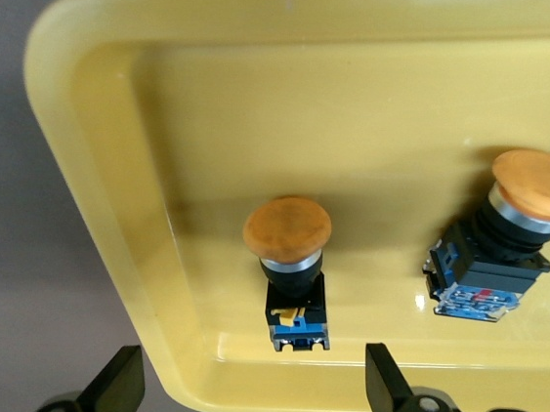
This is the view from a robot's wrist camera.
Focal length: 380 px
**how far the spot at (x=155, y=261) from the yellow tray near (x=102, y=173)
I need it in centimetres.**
6.0 centimeters

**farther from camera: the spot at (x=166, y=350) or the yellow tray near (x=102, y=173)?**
the spot at (x=166, y=350)

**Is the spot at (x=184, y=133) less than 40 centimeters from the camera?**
yes

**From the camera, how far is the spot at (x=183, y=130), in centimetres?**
16.3 centimeters

